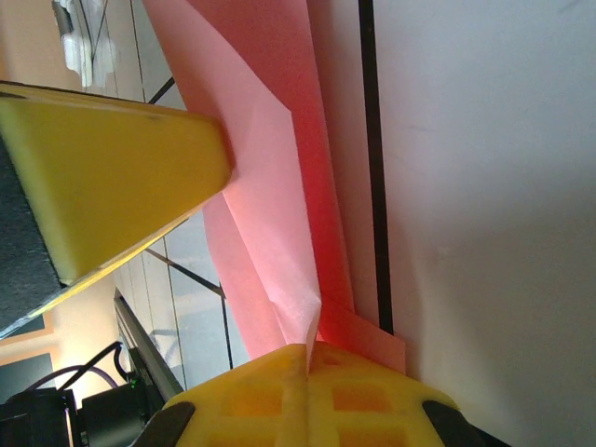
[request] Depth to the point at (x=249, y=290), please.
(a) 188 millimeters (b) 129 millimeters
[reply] b
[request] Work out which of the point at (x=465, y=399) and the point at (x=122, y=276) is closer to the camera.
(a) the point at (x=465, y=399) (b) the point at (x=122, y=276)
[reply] a
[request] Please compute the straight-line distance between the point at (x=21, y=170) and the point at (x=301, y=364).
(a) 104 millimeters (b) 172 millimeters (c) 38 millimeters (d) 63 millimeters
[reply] d
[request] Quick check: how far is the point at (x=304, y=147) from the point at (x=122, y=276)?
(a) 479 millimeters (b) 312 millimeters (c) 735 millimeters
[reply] a
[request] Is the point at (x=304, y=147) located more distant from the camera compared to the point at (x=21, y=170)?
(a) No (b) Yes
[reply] b
